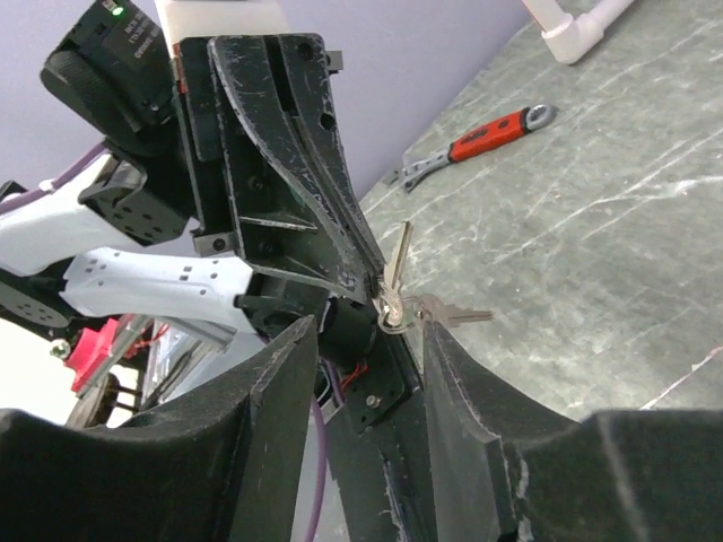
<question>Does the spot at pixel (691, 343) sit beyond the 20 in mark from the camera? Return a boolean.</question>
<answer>False</answer>
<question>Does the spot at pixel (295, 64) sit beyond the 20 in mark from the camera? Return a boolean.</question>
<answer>False</answer>
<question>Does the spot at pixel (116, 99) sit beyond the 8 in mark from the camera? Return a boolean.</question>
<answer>True</answer>
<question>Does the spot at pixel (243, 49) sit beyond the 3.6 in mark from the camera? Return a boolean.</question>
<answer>True</answer>
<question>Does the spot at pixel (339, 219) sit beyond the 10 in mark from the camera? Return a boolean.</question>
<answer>False</answer>
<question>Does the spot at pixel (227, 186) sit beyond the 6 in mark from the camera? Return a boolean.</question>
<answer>True</answer>
